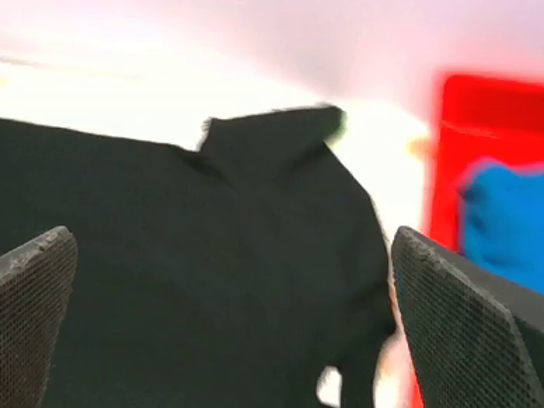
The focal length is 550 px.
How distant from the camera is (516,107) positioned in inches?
25.03

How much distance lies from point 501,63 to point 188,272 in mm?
415

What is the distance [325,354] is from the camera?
1.730 ft

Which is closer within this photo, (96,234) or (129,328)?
(129,328)

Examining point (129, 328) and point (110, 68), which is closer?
point (129, 328)

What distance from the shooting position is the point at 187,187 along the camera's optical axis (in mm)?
640

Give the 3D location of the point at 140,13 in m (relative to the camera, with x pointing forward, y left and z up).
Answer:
(0.674, 0.166, 0.242)

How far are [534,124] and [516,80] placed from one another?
2.44 inches

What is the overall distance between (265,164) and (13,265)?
0.547m

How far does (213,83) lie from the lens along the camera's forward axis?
0.738 meters

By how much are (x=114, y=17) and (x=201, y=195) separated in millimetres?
270

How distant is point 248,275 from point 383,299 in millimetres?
136

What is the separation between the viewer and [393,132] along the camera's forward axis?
68.1cm

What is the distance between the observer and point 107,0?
26.39 inches

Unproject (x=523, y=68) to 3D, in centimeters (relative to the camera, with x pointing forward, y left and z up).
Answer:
(62.1, -28.0, 15.2)

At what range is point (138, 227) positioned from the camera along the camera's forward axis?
610mm

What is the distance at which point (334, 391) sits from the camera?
0.510 metres

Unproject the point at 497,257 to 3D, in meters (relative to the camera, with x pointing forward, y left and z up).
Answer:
(0.525, -0.207, -0.048)

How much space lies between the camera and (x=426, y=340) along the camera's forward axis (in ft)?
0.409

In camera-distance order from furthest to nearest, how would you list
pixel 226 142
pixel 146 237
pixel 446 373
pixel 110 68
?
pixel 110 68 > pixel 226 142 > pixel 146 237 > pixel 446 373

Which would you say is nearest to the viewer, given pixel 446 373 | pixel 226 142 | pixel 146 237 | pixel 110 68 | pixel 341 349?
pixel 446 373

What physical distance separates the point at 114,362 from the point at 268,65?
397 millimetres
